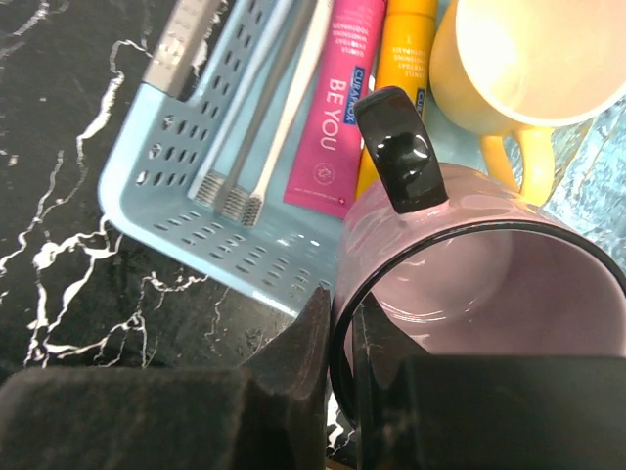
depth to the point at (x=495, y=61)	26cm
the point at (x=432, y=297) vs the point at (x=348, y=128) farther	The point at (x=348, y=128)
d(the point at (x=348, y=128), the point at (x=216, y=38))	8cm
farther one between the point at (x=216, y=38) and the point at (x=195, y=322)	The point at (x=195, y=322)
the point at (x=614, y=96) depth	16cm
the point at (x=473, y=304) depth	19cm
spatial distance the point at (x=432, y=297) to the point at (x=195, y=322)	17cm
